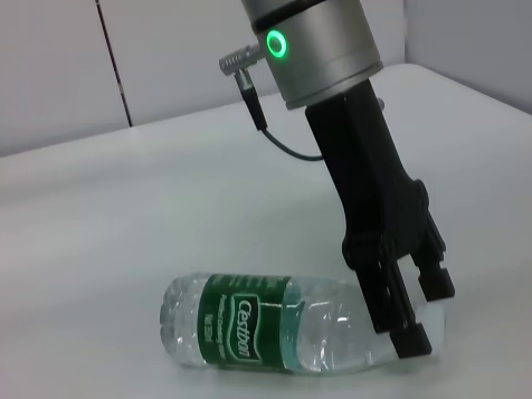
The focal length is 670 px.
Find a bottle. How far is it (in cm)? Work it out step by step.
Position in the image: (274, 323)
Edges: (277, 369), (281, 277)
Apparent size = sqrt((281 - 277)^2 + (369 - 277)^2) = 92 px
Physical size ≈ 5.7 cm
Depth = focal length * physical size / apparent size = 670 * 5.7 / 92 = 41.5 cm
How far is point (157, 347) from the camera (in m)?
0.48
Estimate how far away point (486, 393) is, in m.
0.40
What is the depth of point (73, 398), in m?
0.44
